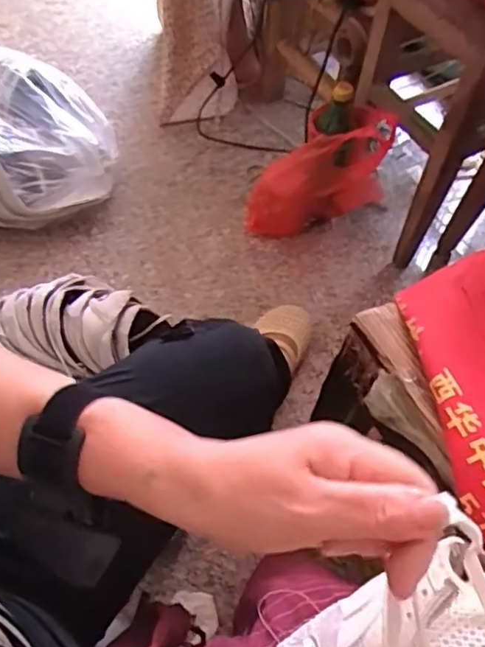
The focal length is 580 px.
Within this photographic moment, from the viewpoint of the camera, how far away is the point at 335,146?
3.168 ft

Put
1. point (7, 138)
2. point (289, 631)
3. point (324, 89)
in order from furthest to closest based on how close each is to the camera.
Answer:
point (324, 89) → point (7, 138) → point (289, 631)

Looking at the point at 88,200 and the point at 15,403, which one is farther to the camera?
the point at 88,200

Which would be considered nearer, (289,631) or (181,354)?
(289,631)

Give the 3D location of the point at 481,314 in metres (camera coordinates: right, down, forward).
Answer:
(0.182, -0.005, 0.470)

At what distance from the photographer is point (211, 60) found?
1.220 m

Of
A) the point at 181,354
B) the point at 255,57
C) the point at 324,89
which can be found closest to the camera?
the point at 181,354

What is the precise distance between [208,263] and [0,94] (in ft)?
1.542

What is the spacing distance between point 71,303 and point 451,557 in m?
0.627

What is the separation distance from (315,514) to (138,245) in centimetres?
91.7

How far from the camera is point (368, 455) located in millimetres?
261

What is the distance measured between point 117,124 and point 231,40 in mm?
300

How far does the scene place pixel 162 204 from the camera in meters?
1.178

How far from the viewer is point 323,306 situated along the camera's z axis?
1057mm

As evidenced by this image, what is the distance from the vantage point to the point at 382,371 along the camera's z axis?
17.76 inches

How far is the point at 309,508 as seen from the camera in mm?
245

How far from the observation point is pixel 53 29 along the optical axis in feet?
4.616

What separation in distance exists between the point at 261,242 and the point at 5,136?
489 millimetres

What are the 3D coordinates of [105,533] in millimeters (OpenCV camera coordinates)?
(-75, 114, 302)

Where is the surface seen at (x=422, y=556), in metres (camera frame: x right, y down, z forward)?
(0.078, 0.102, 0.254)

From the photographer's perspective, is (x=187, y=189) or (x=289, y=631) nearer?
(x=289, y=631)

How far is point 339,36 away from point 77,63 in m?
0.625

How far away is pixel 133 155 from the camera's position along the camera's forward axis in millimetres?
1218
